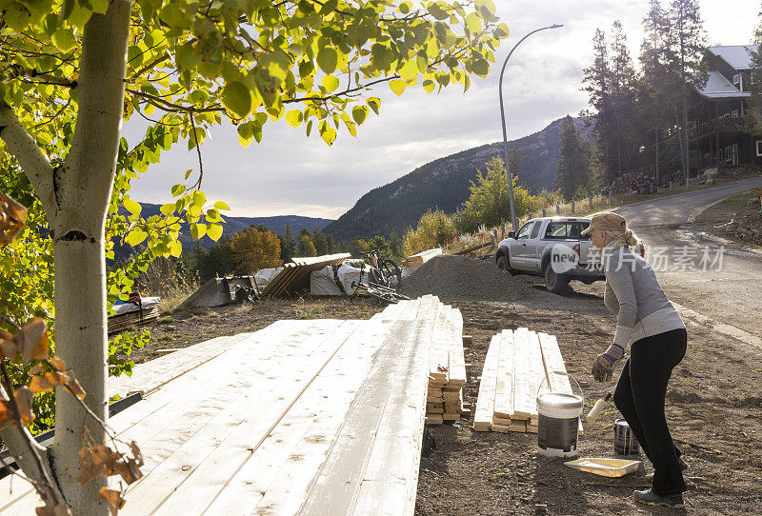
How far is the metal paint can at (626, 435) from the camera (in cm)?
494.1
